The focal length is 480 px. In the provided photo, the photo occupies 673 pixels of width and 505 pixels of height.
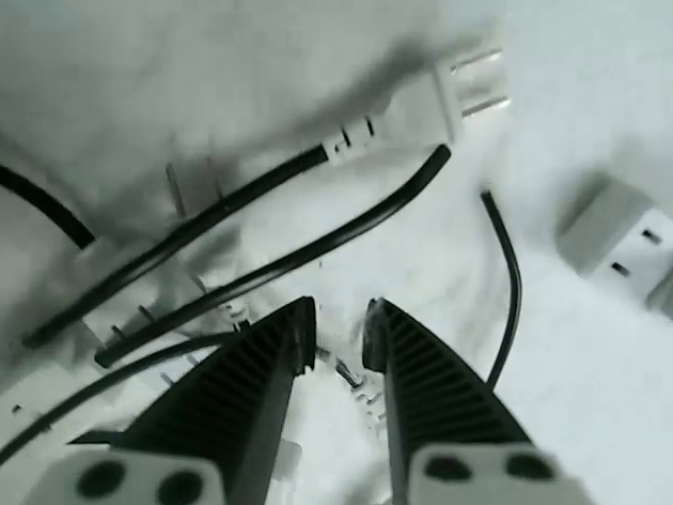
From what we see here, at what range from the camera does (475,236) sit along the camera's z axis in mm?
157

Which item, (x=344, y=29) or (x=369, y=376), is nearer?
(x=344, y=29)

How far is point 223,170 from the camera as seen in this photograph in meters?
0.149

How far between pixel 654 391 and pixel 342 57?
16.8 centimetres

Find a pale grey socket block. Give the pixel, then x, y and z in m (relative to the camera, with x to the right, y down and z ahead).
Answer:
(620, 236), at (0.080, -0.004, 0.136)

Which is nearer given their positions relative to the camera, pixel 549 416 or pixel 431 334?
pixel 431 334

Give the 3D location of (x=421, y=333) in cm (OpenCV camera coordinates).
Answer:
(2.0, 1.9, 11.4)

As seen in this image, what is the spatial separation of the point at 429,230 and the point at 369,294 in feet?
0.102

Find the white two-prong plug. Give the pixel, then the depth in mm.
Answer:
[411, 108], 129 mm

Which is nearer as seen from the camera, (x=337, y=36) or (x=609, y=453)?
(x=337, y=36)

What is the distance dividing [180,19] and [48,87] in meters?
0.044

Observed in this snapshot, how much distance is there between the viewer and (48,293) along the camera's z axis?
169 millimetres

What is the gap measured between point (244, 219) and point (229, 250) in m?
0.012

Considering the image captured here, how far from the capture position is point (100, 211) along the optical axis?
6.12 inches

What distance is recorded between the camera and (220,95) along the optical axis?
14.0 centimetres

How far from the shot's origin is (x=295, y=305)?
131 millimetres

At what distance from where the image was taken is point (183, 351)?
0.497 ft

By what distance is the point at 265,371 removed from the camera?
10.4cm

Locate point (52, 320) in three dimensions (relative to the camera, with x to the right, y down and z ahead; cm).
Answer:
(-8.6, 2.1, 14.9)
